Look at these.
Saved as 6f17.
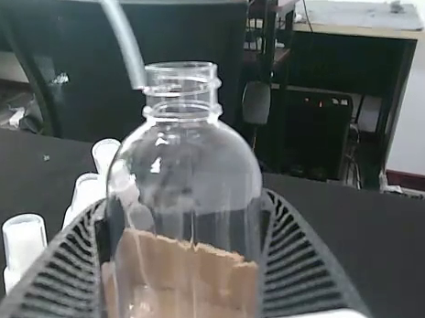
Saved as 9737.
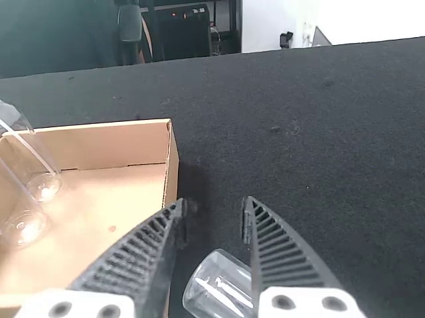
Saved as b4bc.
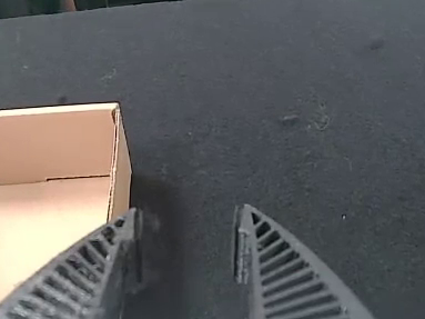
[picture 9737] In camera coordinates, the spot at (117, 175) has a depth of 11.3 inches.
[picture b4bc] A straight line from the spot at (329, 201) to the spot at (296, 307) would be 6.9 inches long.
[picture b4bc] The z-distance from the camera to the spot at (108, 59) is 15.1 inches.
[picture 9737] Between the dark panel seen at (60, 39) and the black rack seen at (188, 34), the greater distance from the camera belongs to the black rack.
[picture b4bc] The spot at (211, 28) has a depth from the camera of 15.9 inches.
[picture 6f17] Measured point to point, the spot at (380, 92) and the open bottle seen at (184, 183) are 62.4 inches apart.
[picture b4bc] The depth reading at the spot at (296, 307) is 4.1 inches.
